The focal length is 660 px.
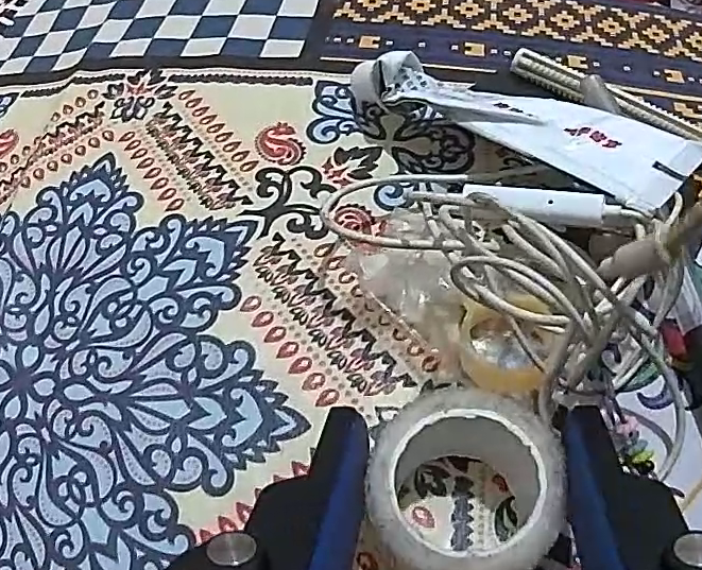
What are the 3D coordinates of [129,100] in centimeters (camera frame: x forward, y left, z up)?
(20.5, 7.6, 6.0)

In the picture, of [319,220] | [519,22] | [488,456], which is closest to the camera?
[488,456]

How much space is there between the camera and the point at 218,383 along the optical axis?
14.8cm

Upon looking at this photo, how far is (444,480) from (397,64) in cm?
10.9

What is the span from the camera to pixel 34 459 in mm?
140

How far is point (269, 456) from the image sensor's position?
138 mm

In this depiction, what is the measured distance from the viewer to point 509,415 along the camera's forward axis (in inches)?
4.61

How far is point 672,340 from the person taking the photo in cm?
14.6

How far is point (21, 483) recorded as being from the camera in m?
0.137

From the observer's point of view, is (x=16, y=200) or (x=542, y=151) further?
(x=16, y=200)

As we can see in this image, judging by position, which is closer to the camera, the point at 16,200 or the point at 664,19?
the point at 16,200

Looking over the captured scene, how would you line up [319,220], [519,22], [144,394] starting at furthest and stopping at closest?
[519,22]
[319,220]
[144,394]

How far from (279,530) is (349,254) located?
0.090 m

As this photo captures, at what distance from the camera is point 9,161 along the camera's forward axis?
0.196 m

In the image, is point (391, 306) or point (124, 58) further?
point (124, 58)

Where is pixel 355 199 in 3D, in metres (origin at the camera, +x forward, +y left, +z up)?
(0.175, -0.001, 0.023)

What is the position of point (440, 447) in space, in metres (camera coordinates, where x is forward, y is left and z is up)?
(0.126, -0.017, -0.032)

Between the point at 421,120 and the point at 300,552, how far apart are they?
14.0 cm

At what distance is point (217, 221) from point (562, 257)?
3.60 inches

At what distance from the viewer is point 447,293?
156 mm

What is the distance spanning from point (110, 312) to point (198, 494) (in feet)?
0.175

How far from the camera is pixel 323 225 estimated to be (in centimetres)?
17.1

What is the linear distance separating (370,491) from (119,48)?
0.617 ft
